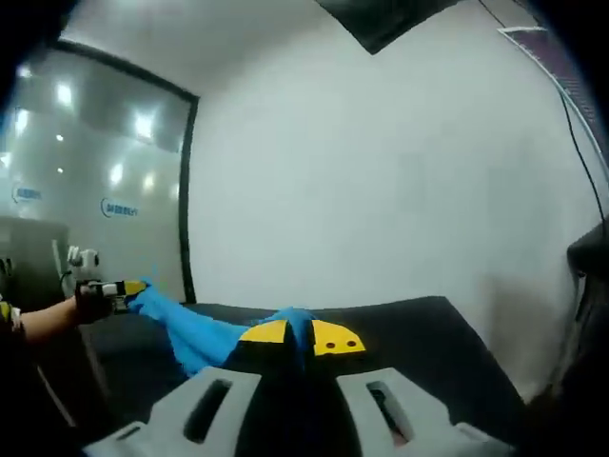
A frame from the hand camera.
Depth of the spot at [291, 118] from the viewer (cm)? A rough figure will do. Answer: 83 cm
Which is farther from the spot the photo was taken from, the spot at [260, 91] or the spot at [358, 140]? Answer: the spot at [260, 91]
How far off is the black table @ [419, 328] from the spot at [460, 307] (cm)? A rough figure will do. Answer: 33 cm
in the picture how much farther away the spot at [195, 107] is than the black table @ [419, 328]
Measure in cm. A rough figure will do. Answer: 95 cm
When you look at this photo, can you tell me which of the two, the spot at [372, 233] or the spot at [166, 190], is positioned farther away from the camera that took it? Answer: the spot at [166, 190]
